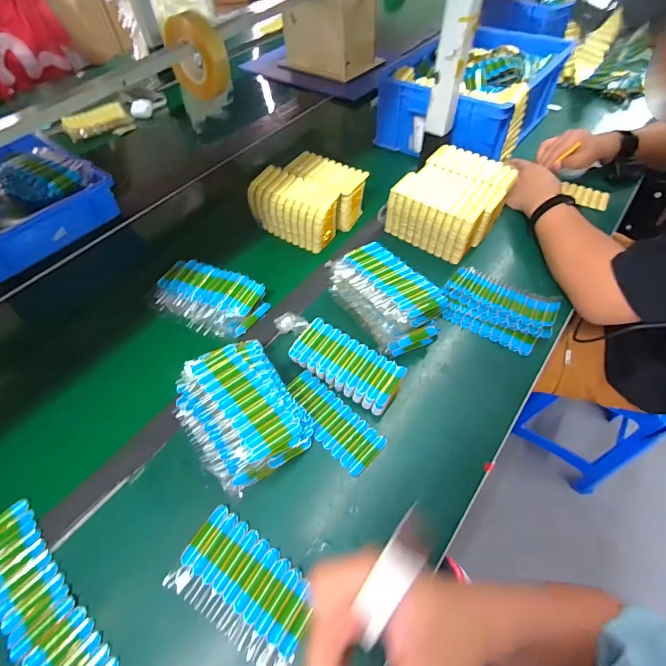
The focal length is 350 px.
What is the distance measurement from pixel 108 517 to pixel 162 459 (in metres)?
0.084

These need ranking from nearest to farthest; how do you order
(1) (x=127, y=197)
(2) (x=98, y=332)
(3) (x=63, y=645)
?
(3) (x=63, y=645), (2) (x=98, y=332), (1) (x=127, y=197)

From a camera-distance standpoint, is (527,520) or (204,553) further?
(527,520)

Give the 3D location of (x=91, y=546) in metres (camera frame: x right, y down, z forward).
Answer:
(-0.276, 0.245, 0.392)

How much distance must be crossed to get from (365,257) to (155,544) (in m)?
0.471

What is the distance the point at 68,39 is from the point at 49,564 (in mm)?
1644

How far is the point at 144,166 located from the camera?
131.8 centimetres

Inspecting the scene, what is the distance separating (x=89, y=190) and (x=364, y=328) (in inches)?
23.10

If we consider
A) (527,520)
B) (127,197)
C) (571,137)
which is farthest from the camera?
(127,197)

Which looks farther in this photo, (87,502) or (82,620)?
(87,502)

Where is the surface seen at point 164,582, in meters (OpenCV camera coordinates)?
(-0.182, 0.270, 0.371)

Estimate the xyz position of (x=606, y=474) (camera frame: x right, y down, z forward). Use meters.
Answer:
(0.778, 0.404, 1.015)

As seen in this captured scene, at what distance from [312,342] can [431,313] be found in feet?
0.561

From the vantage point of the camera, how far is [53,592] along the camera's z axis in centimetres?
36.1

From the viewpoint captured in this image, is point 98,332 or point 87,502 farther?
point 98,332

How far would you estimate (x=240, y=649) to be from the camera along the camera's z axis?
1.106 ft

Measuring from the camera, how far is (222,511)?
0.407m

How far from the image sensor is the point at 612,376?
742mm

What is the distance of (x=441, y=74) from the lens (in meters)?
0.639

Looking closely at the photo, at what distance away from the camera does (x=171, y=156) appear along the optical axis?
1348 mm

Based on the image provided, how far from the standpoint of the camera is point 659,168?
0.847m

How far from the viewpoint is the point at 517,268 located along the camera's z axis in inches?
25.86

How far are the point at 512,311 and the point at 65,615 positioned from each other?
2.196 ft
